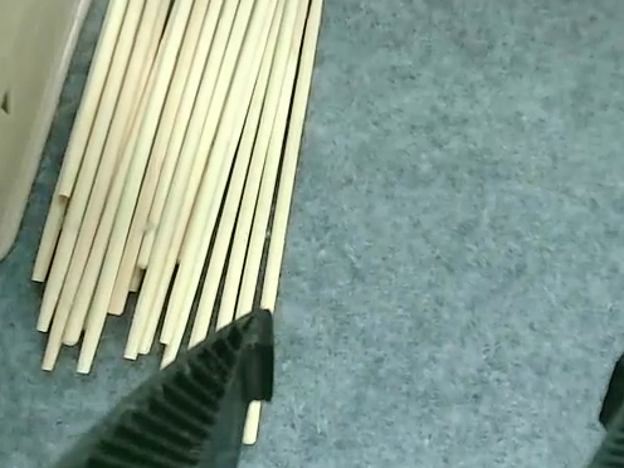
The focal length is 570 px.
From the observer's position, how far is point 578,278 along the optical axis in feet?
0.797

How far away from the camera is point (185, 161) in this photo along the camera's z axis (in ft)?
0.764

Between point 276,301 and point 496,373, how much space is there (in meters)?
0.093

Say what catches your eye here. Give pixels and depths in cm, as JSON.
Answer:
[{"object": "chopsticks", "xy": [193, 156], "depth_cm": 23.4}]

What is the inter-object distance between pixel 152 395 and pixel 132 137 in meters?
0.156

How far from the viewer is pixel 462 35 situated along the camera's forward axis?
0.855 feet

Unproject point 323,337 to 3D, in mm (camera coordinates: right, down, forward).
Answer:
(5, 41, 226)

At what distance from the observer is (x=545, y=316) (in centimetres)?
23.8

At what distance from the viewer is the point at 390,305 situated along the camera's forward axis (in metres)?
0.231

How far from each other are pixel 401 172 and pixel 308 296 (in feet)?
0.219

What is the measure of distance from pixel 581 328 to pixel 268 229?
0.450ft

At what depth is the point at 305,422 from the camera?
8.63 inches

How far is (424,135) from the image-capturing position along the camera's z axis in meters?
0.248

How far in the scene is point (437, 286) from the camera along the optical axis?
23.5cm

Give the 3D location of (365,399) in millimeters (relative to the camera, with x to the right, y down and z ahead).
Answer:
(21, 65, 223)
